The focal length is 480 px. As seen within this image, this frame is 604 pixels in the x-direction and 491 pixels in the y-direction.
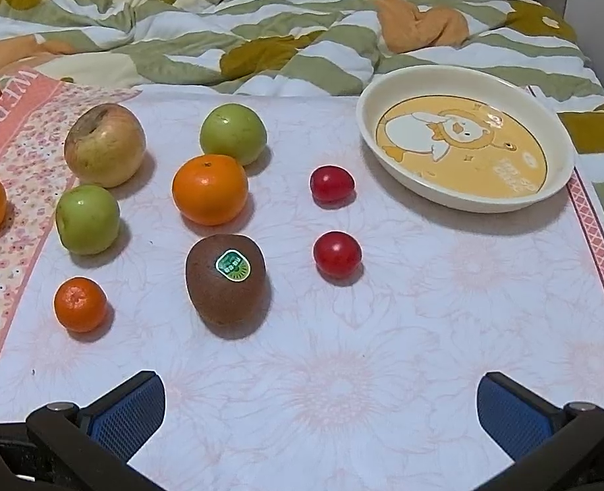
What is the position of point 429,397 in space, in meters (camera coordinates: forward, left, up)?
(0.287, -0.078, -0.093)

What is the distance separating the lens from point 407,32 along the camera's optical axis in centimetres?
91.5

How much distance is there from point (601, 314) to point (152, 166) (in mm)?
392

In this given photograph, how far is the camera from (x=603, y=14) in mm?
1013

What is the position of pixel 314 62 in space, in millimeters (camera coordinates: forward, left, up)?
(782, -20, 304)

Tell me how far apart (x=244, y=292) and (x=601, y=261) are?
0.919ft

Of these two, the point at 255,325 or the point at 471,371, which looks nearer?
the point at 471,371

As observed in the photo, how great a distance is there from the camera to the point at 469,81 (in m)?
0.47

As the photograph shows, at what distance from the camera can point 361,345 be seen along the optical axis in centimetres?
31.2

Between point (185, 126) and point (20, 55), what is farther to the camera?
point (20, 55)

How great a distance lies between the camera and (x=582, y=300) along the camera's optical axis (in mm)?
328

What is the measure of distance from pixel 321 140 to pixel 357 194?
75 millimetres

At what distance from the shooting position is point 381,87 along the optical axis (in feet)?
1.47

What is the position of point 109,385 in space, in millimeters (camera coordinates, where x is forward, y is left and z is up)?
(291, 125, -89)

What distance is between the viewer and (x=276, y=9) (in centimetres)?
100.0

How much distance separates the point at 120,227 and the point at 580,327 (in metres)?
0.36

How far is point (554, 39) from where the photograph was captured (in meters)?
0.96

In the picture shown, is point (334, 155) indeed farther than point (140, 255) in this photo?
Yes

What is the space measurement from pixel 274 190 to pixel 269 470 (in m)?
0.22

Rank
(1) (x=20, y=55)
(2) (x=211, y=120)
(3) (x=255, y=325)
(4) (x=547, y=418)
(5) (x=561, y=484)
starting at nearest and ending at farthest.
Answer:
(5) (x=561, y=484) < (4) (x=547, y=418) < (3) (x=255, y=325) < (2) (x=211, y=120) < (1) (x=20, y=55)

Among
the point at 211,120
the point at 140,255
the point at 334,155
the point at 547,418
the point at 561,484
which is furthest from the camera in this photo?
the point at 334,155

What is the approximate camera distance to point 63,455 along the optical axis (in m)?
0.07

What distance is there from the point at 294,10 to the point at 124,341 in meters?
0.90
